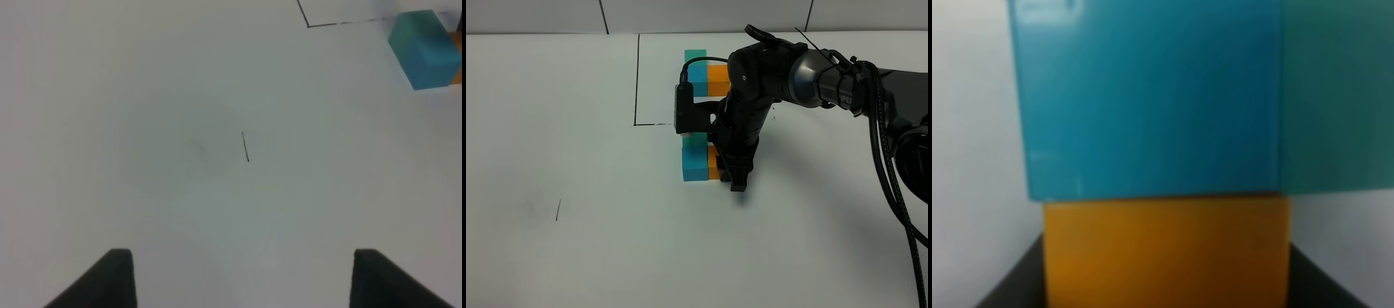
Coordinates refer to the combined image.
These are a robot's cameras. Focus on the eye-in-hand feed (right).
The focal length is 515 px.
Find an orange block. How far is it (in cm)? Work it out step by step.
Position in the image: (1166, 260)
Edges: (1044, 261), (1288, 261)
Span in pixels = 1288 − 1044 = 244 px
Actual span ≈ 4.3 cm
Depth = focal length × actual span / span in pixels = 515 × 4.3 / 244 = 9.1 cm
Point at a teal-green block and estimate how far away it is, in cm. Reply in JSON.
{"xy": [1342, 64], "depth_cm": 8.7}
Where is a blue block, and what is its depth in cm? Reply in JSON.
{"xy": [1146, 73], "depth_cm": 8.2}
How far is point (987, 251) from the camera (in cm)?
10.5
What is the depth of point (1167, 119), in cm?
8.4
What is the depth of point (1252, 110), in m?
0.08
